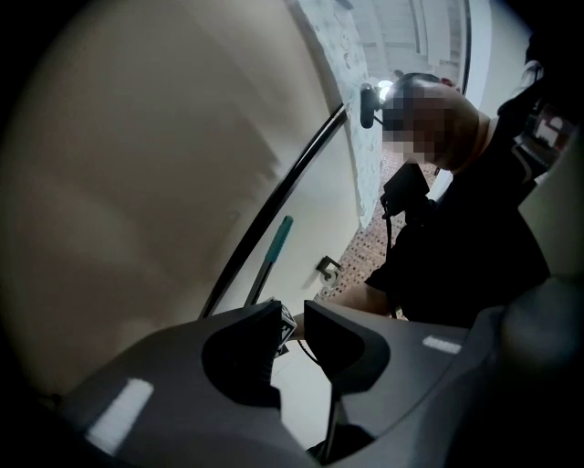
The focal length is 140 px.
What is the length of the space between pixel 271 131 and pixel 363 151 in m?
0.477

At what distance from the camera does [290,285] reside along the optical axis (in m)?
0.572

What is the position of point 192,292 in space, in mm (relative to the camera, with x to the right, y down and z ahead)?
(-214, 129, 248)

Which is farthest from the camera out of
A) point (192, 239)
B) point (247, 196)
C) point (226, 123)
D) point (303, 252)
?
point (303, 252)

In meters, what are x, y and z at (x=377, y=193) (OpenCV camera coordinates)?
(0.679, -0.309, 0.953)

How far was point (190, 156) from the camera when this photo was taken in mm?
155

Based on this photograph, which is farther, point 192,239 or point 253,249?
point 253,249

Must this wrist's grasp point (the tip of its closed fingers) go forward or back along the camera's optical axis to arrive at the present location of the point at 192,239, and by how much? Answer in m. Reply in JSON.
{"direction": "forward", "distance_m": 0.100}

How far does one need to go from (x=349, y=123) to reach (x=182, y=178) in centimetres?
47.5

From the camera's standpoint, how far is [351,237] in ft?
3.198

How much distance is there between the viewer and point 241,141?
19.9 cm

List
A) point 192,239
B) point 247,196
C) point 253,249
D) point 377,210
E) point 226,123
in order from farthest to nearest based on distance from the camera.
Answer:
point 377,210 → point 253,249 → point 247,196 → point 192,239 → point 226,123

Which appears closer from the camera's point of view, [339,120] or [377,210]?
[339,120]

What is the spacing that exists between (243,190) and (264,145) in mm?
94

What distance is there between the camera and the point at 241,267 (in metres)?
0.323

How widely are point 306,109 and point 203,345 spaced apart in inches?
15.76

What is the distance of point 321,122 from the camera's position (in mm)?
303

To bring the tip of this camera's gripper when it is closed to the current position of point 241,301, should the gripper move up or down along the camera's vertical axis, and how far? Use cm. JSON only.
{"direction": "down", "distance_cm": 15.4}

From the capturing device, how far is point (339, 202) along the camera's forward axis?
1.858 ft

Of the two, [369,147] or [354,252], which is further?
[354,252]

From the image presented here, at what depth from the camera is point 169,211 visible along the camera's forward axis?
6.51 inches

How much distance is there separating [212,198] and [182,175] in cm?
6.0

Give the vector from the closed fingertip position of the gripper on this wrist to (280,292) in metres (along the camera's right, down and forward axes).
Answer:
(-0.049, 0.188, 0.421)

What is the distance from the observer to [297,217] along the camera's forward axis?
40.2cm

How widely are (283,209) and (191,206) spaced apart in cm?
20.9

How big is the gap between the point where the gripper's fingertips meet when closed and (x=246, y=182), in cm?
21.8

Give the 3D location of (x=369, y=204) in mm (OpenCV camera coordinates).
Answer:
(543, -197, 868)
